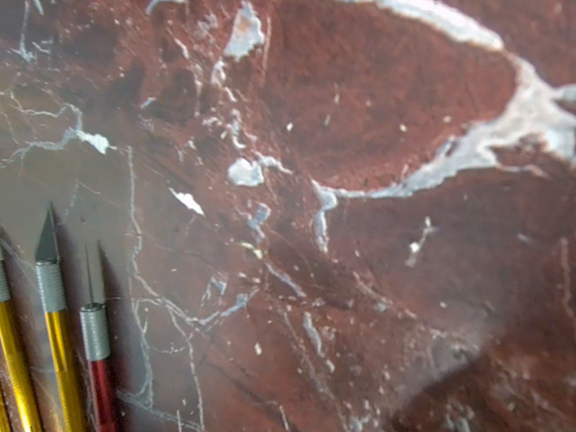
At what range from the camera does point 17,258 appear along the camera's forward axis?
9.19 inches

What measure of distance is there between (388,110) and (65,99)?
138 millimetres

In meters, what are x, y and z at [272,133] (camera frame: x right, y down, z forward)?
(-0.003, -0.019, 0.104)

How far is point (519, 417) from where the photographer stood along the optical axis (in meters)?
0.067

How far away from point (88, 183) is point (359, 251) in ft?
0.400

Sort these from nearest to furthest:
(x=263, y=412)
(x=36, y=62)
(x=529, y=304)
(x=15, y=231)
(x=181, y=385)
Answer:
1. (x=529, y=304)
2. (x=263, y=412)
3. (x=181, y=385)
4. (x=36, y=62)
5. (x=15, y=231)

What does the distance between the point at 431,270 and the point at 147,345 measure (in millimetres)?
121

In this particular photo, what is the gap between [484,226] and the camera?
0.069 metres

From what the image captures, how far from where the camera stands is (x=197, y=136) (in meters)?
0.124

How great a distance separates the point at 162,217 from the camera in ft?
0.464

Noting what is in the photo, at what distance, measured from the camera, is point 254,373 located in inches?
4.76

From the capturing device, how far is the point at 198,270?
13.2 cm

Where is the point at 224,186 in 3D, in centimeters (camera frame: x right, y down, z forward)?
(-1.6, -0.7, 11.9)

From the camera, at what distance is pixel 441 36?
7.1 cm

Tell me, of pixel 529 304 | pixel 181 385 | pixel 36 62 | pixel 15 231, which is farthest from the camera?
pixel 15 231

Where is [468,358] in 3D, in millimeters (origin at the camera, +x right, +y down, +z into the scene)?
(37, 28, 73)

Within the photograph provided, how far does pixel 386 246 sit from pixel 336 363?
34 mm

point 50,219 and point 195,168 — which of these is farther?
point 50,219

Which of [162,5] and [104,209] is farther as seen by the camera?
[104,209]

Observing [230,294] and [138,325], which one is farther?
[138,325]

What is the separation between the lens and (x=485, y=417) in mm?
72

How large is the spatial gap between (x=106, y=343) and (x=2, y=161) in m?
0.103

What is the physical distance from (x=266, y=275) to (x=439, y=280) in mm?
51
